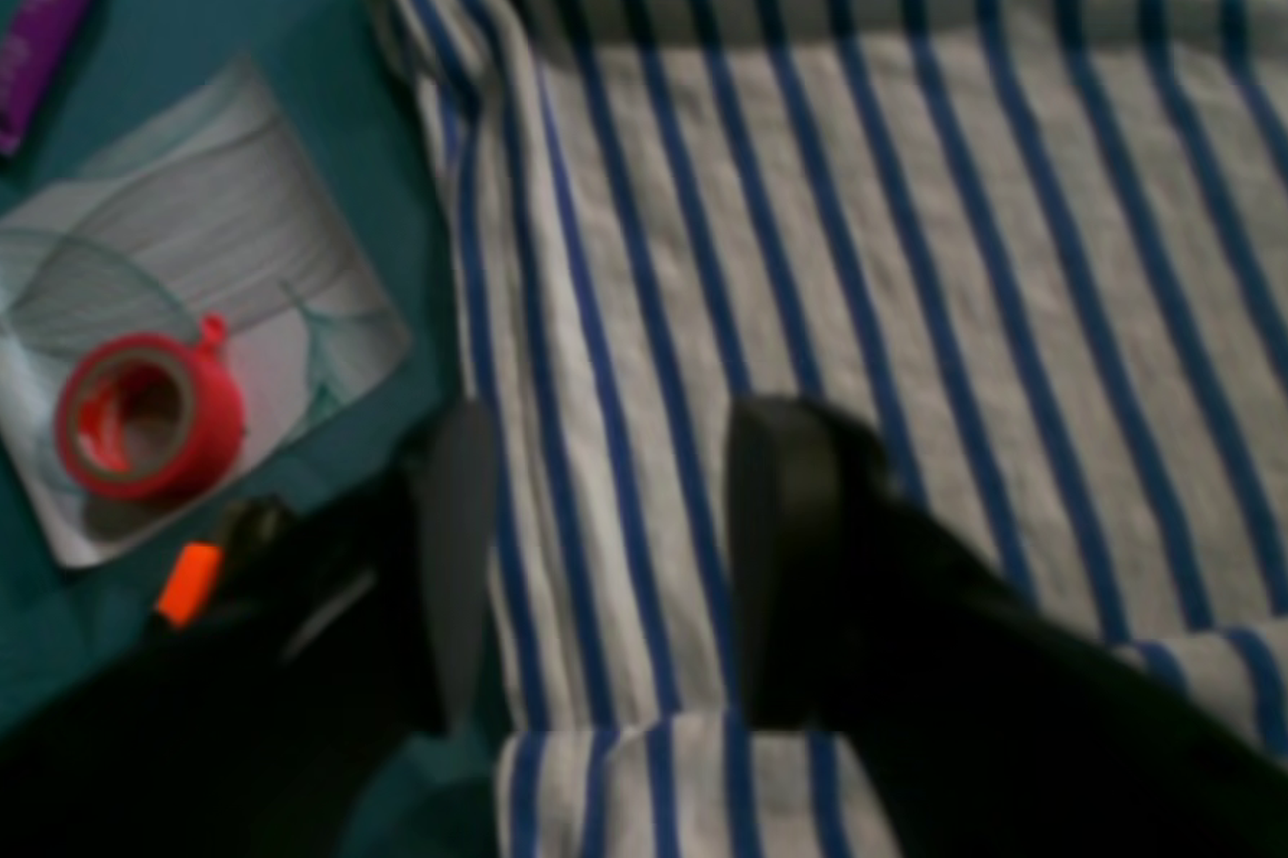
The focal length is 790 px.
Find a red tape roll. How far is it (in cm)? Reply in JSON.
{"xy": [149, 408], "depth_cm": 23.0}
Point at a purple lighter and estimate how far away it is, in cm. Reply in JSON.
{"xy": [15, 91], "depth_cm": 24.5}
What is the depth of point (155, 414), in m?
0.23
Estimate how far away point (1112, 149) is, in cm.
19.7
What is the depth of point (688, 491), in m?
0.20
